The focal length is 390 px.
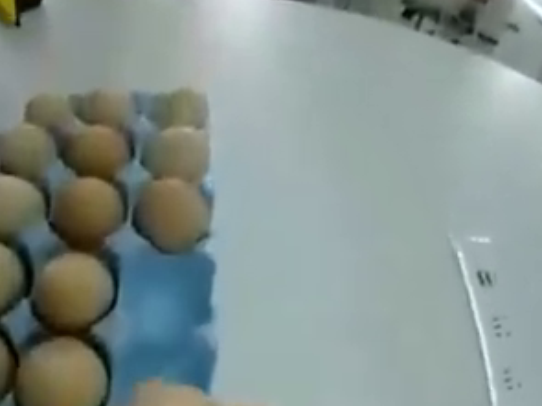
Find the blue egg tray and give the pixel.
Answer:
[175,313]

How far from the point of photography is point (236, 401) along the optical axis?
0.184 metres

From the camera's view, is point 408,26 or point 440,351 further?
point 408,26

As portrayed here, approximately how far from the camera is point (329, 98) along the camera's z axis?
0.392m

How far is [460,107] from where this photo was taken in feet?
1.543

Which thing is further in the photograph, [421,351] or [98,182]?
[421,351]

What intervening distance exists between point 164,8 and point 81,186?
1.292 ft

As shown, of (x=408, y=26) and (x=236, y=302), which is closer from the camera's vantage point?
(x=236, y=302)

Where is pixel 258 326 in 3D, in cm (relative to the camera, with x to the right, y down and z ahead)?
(-0.6, 7.1, 21.6)

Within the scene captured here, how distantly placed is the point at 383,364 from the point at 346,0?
7.149 ft

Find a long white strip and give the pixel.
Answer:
(498,379)

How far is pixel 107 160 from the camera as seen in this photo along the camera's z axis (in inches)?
8.45

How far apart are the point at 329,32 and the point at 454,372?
0.456m

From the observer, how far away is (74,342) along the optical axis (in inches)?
5.69

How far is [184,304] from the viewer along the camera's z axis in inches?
7.37

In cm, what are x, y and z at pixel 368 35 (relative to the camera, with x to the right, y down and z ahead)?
(16.2, -25.3, 54.5)

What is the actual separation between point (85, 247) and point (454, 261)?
272 millimetres

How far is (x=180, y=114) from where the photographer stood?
0.841 feet

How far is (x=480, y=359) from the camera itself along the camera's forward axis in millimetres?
240
